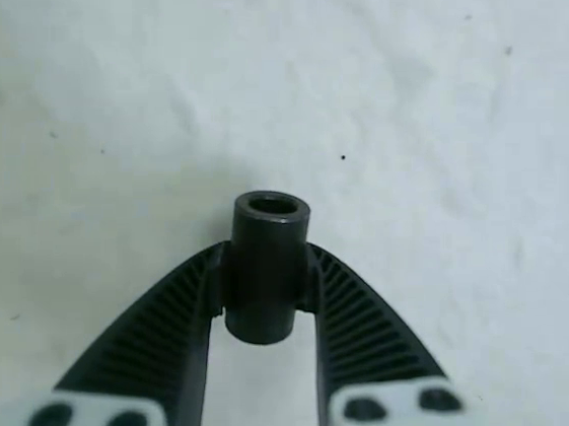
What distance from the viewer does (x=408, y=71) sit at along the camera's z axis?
0.124 meters

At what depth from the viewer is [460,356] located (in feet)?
0.465

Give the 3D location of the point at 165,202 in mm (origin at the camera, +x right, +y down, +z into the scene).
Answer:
(-34, -3, 131)

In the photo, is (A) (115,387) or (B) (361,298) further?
(B) (361,298)

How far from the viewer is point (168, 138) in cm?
12.7

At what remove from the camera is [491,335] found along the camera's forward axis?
0.140m

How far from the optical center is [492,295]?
5.42 inches

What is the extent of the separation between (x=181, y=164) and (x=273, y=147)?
0.087 feet

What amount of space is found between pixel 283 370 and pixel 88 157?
0.086 meters

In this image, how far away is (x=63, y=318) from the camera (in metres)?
0.138

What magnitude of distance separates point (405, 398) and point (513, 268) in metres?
0.077

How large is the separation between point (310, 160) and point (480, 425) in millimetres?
77

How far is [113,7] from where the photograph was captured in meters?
0.120

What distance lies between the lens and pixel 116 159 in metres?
0.128

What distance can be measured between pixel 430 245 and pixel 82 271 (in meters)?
0.102

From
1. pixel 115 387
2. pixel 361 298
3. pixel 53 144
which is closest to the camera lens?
pixel 115 387

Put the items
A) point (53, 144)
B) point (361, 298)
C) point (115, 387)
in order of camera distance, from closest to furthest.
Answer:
point (115, 387)
point (361, 298)
point (53, 144)

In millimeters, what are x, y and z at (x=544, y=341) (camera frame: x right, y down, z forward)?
(80, 39, 141)

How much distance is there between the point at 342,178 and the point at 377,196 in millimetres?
12

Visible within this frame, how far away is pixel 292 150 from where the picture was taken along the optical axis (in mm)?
128

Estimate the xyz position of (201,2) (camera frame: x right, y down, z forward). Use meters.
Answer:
(-0.022, -0.055, 0.120)

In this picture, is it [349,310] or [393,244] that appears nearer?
[349,310]
